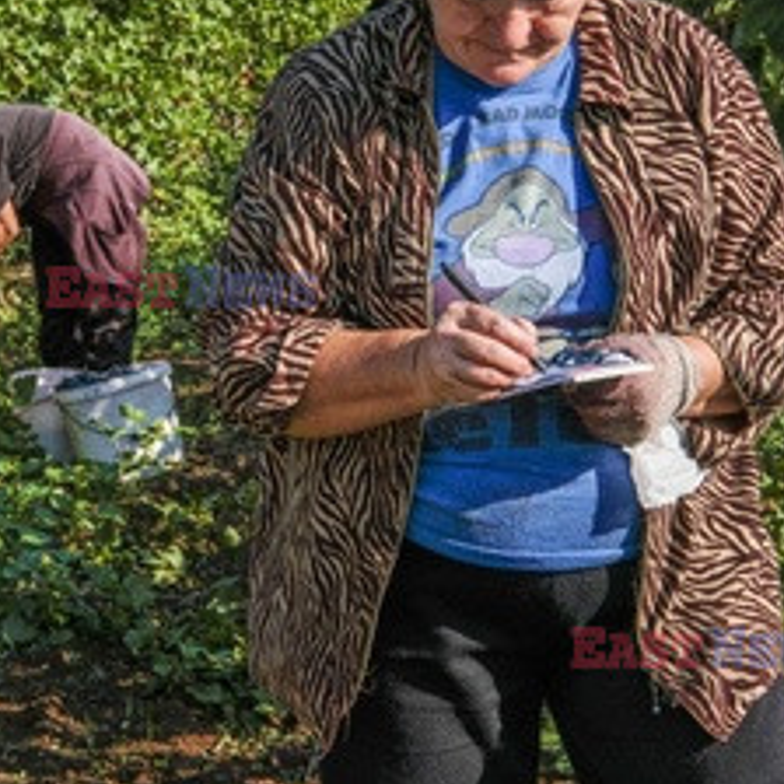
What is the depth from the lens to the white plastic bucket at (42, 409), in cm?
592.2
